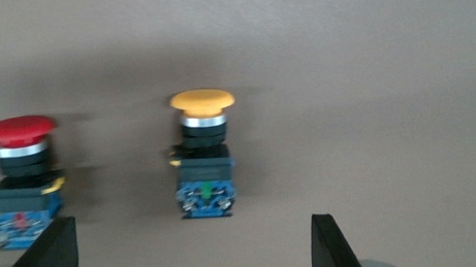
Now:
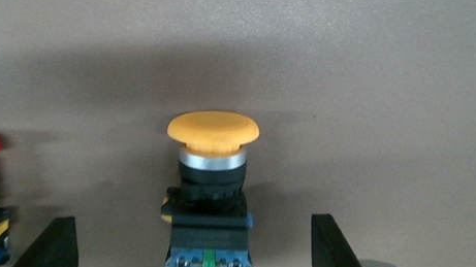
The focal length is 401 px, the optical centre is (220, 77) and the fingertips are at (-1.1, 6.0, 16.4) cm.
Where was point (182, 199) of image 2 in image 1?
[184, 149]
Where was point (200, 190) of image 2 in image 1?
[196, 141]
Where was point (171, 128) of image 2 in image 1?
[173, 101]
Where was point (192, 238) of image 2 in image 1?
[193, 174]
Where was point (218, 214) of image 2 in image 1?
[209, 157]
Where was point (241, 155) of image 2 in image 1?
[223, 116]
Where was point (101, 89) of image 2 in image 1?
[120, 80]
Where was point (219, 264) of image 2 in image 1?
[213, 191]
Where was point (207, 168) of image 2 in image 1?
[199, 126]
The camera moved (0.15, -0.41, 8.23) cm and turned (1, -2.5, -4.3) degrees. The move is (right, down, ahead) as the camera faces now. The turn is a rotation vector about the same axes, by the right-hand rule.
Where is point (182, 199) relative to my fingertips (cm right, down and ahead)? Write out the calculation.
Same point in image 1: (184, 149)
Lens distortion: small
With the camera's turn undone = (184, 149) rotated by (-1, 2.5, 4.3) degrees = (196, 154)
Shift in y = 154 - 199 = -45 px
Pixels from centre = 154 - 77 = 77 px
Depth = (focal length * move down - pixels from centre * move ahead) / shift = (401 * (-0.41) - 77 * 8.23) / (-45) = (-164.41 - 633.71) / (-45) = -798.12 / (-45) = 17.7 cm
Right of the camera = (x - centre x) * depth / focal length = (182 - 220) * 17.7 / 401 = -1.7 cm
Down from the camera = (y - centre y) * depth / focal length = (199 - 77) * 17.7 / 401 = 5.4 cm
Offset = (right, down, depth) - fingertips = (-1.7, 5.4, 17.7) - (-1.1, 6.0, 16.4) = (-0.6, -0.6, 1.3) cm
Between the fingers? maybe
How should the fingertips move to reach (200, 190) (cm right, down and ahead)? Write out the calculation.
Same point in image 1: (196, 141)
Lens distortion: small
With the camera's turn undone = (196, 141) rotated by (-1, 2.5, 4.3) degrees = (208, 147)
Shift in y = 147 - 190 = -43 px
Pixels from centre = 147 - 77 = 70 px
Depth = (focal length * move down - pixels from centre * move ahead) / shift = (401 * (-0.41) - 70 * 8.23) / (-43) = (-164.41 - 576.1) / (-43) = -740.51 / (-43) = 17.2 cm
Right of the camera = (x - centre x) * depth / focal length = (200 - 220) * 17.2 / 401 = -0.9 cm
Down from the camera = (y - centre y) * depth / focal length = (190 - 77) * 17.2 / 401 = 4.8 cm
Offset = (right, down, depth) - fingertips = (-0.9, 4.8, 17.2) - (-1.1, 6.0, 16.4) = (0.2, -1.2, 0.8) cm
Between the fingers? maybe
